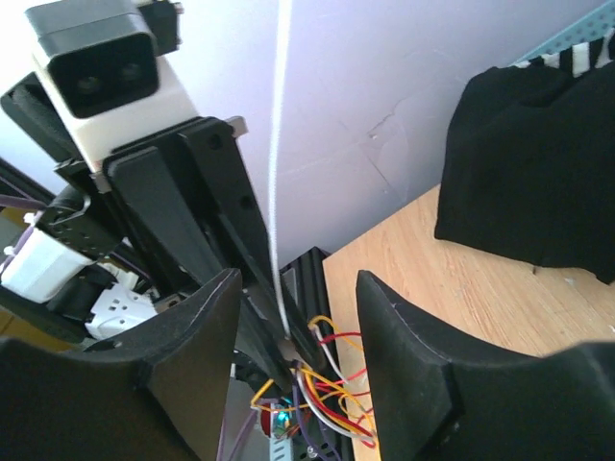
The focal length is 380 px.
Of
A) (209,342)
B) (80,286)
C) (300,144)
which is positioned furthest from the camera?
(300,144)

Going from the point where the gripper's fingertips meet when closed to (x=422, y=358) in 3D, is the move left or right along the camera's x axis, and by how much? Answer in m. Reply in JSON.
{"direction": "right", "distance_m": 0.025}

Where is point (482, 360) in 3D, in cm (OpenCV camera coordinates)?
(2.9, 2.1, 6.2)

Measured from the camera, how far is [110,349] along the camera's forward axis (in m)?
0.07

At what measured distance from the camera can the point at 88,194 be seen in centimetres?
27.0

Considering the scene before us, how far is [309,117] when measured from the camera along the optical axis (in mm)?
651

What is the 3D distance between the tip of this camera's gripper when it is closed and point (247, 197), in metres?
0.06

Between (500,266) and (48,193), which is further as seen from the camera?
(48,193)

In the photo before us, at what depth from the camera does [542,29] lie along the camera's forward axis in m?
0.58

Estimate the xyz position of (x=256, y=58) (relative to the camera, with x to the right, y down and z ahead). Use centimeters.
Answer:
(-8.4, -27.3, 58.7)

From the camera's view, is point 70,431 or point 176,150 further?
point 176,150

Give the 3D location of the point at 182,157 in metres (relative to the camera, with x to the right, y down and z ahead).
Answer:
(-0.061, -0.036, 0.181)

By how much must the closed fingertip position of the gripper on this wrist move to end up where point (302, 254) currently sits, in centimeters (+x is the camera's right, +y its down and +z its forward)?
(-1.0, 3.1, 68.1)

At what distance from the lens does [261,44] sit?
0.57m

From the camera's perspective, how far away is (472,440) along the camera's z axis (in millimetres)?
51

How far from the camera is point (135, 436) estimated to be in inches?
2.52

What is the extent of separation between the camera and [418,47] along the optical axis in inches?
23.23

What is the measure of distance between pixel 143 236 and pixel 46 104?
4.12 inches

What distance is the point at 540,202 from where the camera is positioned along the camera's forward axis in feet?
1.46

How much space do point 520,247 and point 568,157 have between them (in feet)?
0.38

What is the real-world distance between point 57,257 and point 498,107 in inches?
21.08

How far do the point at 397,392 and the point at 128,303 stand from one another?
475mm

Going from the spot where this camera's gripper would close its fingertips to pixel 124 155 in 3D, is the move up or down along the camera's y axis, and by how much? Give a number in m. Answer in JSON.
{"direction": "up", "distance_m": 0.053}

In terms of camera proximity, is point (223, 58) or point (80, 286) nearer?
point (80, 286)

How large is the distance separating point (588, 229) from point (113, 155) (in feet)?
1.49

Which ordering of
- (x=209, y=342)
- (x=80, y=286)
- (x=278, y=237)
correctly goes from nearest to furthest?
(x=209, y=342), (x=80, y=286), (x=278, y=237)

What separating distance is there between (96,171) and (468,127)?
0.48 m
